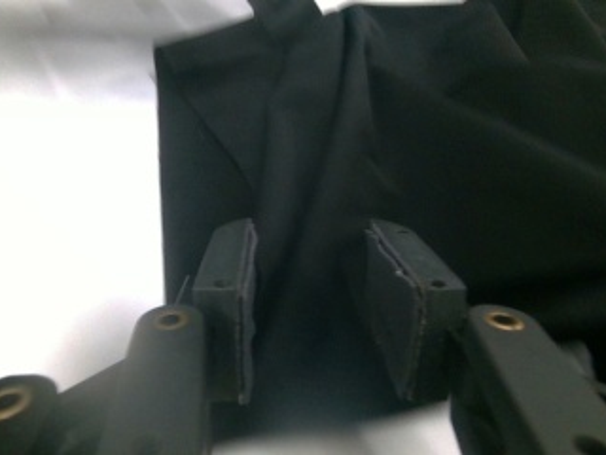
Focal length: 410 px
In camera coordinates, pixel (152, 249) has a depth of 13.5 centimetres.
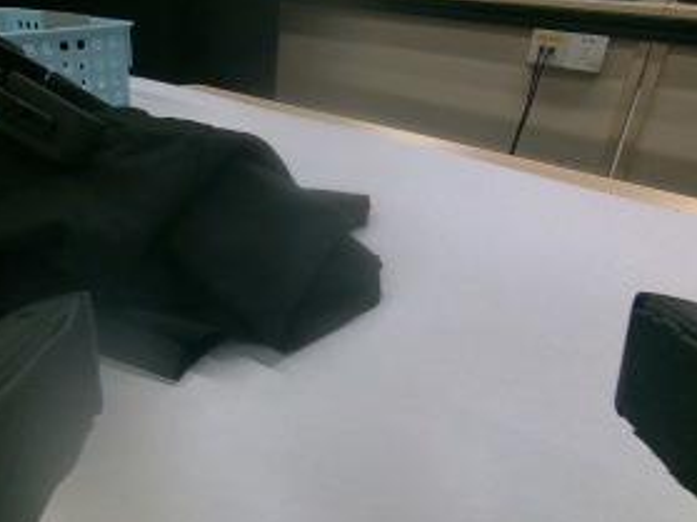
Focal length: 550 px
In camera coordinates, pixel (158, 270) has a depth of 22.1 centimetres.
